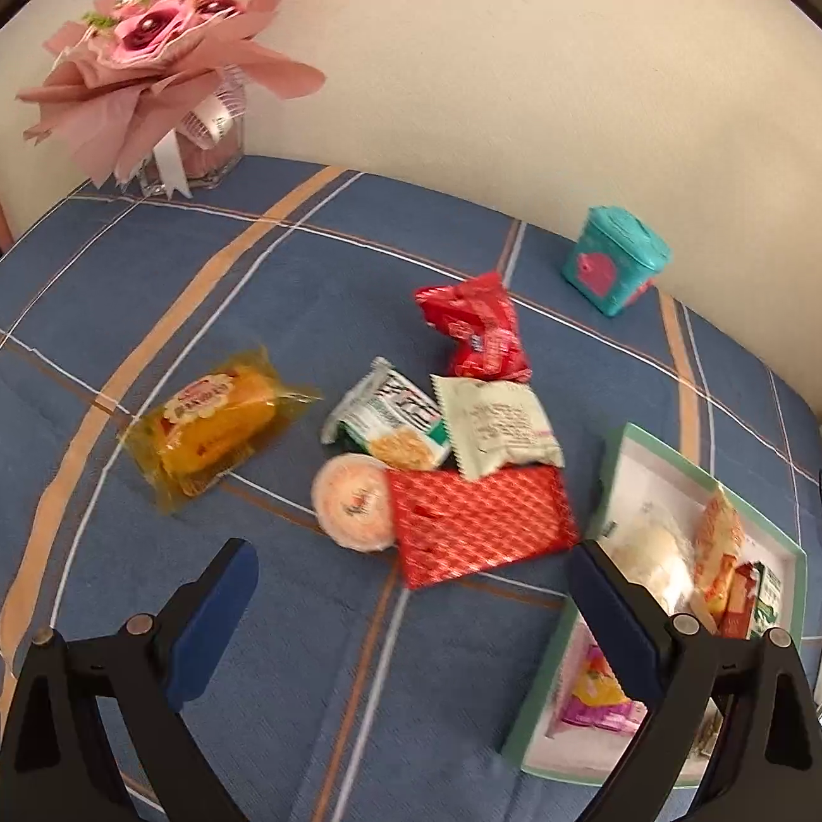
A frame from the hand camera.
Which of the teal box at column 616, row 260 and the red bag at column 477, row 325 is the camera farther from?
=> I think the teal box.
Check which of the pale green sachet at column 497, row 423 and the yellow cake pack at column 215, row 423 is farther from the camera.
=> The pale green sachet is more distant.
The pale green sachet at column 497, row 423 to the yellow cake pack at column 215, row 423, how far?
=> Just about 15.3 cm.
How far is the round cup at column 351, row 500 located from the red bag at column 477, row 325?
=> Just about 13.4 cm.
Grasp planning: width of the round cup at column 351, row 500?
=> 3.7 cm wide.
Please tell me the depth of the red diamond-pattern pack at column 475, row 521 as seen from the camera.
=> It's roughly 19.7 cm from the lens.
